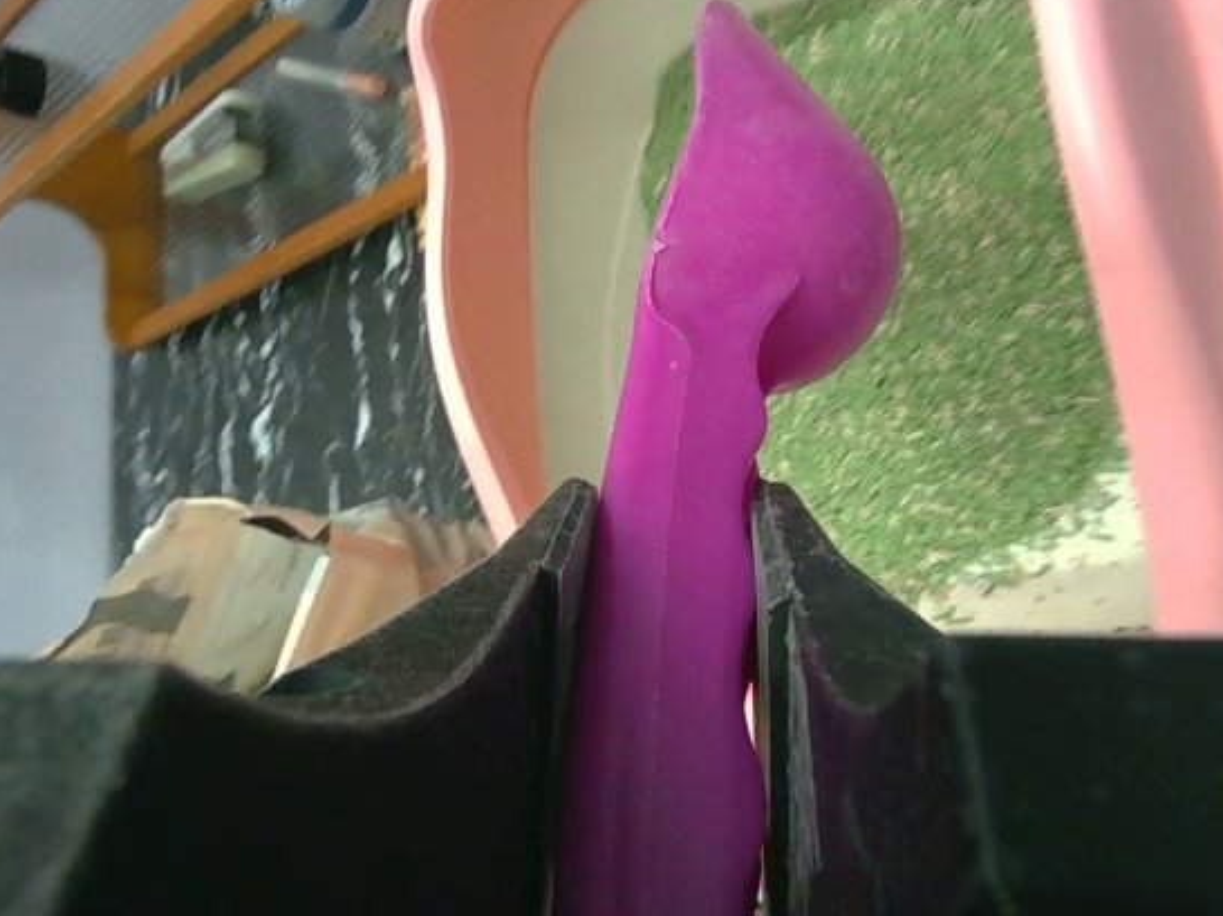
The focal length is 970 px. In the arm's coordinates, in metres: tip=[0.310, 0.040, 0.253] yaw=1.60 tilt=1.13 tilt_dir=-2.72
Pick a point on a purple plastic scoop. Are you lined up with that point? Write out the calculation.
Purple plastic scoop: at (773, 265)
Going straight down, the gripper lands at: (1132, 500)
Offset right in the image ≈ 0.005 m (measured parallel to the ground, though from here the point appears left of the landing spot)
Offset up in the image ≈ 0.041 m
Image right, in the arm's axes = (cos(yaw), sin(yaw)) = (cos(1.60), sin(1.60)) = (-0.029, 1.000)
Image up, in the arm's axes = (-sin(yaw), cos(yaw)) = (-1.000, -0.029)
Move = offset right × image right + offset up × image up = 0.005 × (-0.029, 1.000) + 0.041 × (-1.000, -0.029) = (-0.041, 0.004) m
New position = tip + move = (0.310, 0.040) + (-0.041, 0.004) = (0.269, 0.044) m
Distance to move = √((-0.041)² + 0.004²) = 0.041 m
Lined up (within 0.02 m)? 0.041 ≥ 0.02, so no
